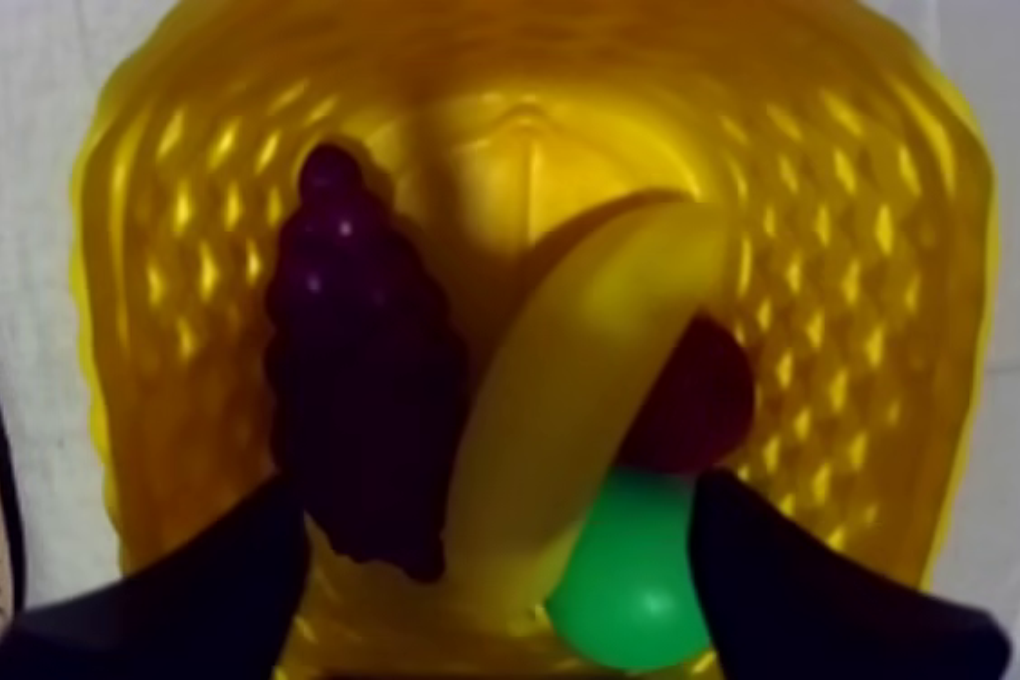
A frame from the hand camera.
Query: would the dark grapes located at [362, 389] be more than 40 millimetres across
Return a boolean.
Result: True
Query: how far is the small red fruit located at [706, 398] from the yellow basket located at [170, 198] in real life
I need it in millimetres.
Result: 144 millimetres.
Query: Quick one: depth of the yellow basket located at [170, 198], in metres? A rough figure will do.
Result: 0.12 metres.
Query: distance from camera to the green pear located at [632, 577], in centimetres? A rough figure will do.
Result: 19 centimetres.
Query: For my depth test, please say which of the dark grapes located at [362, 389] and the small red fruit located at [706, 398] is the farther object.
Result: The small red fruit.
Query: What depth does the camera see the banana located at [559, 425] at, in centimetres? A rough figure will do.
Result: 17 centimetres.
